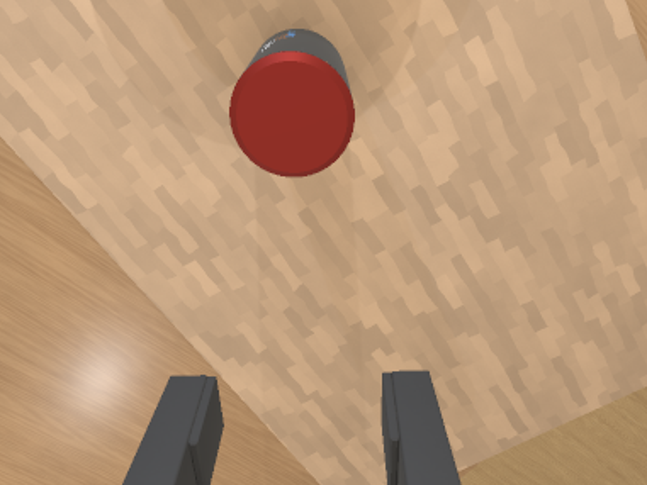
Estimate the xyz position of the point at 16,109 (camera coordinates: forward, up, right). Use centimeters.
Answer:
(42.9, 9.4, -21.7)

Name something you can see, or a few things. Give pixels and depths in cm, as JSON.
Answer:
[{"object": "can", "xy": [292, 105], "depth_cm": 30.7}]

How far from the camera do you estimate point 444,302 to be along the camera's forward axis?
499 millimetres

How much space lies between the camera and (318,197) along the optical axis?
1.503 feet

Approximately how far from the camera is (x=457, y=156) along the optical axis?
1.460 feet

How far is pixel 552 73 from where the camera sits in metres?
0.420

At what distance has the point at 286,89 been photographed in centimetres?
30.3

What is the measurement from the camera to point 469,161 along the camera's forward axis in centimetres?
44.7

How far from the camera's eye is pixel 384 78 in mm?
421

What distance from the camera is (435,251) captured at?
0.479 metres
